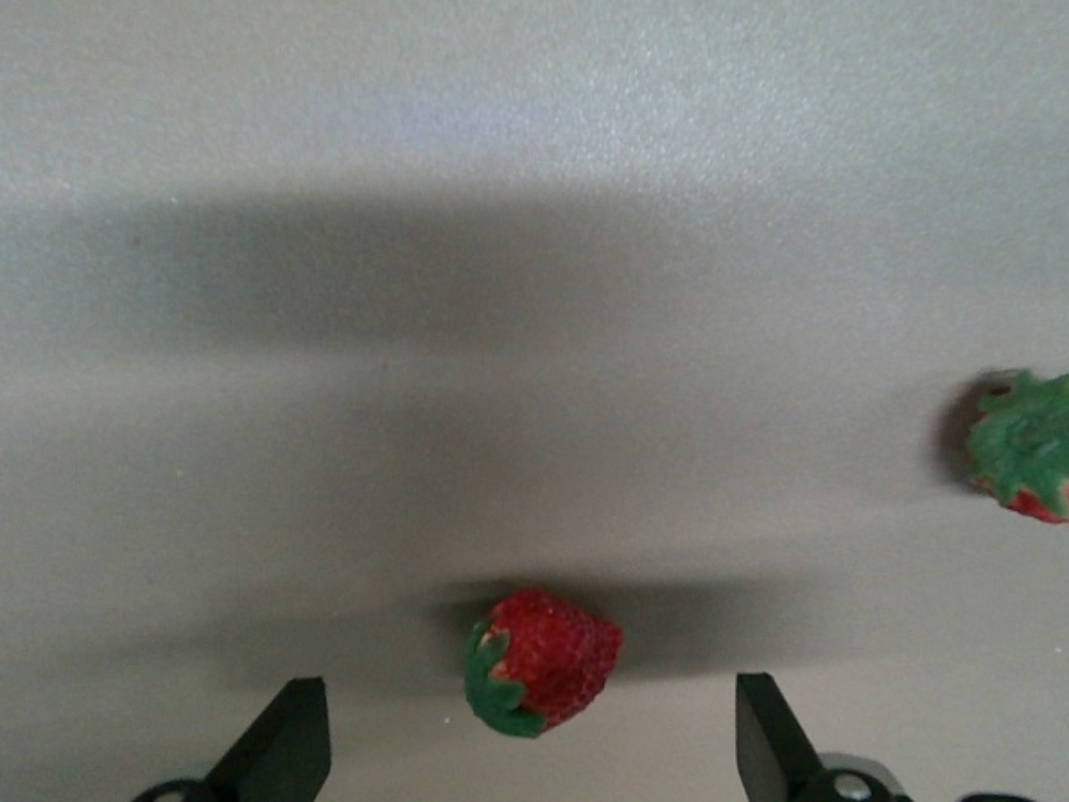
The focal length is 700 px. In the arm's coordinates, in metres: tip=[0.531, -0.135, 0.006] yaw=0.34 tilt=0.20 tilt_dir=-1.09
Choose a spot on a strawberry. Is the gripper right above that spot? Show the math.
Strawberry: at (544, 655)
Going straight down, the gripper lands at: (532, 686)
Error right in the picture ≈ 0.003 m
Error up in the picture ≈ 0.016 m
Picture right, in the arm's axes = (cos(yaw), sin(yaw)) = (cos(0.34), sin(0.34)) = (0.943, 0.333)
Picture up, in the arm's axes = (-sin(yaw), cos(yaw)) = (-0.333, 0.943)
Move = error right × picture right + error up × picture up = 0.003 × (0.943, 0.333) + 0.016 × (-0.333, 0.943) = (-0.002, 0.016) m
Goal = tip + move = (0.531, -0.135) + (-0.002, 0.016) = (0.529, -0.119) m
Distance to move = √((-0.002)² + 0.016²) = 0.016 m
Lined up (within 0.02 m)? 0.016 < 0.02, so yes
